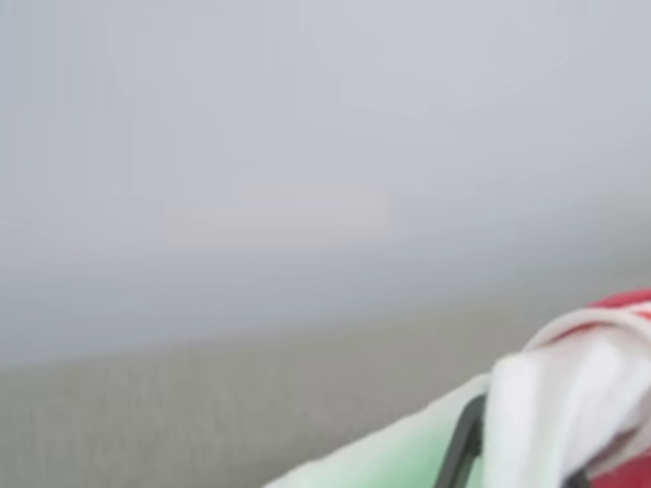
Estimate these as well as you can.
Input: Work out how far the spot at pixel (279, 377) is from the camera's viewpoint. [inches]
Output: Approximately 12.8 inches
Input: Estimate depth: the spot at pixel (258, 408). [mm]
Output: Approximately 308 millimetres
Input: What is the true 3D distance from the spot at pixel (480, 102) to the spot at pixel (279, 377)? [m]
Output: Approximately 0.214 metres
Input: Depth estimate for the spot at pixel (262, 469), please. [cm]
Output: Approximately 28.2 centimetres
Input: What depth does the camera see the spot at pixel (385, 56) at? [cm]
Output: Approximately 38.9 centimetres
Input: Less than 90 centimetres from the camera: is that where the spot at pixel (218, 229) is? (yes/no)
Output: Yes
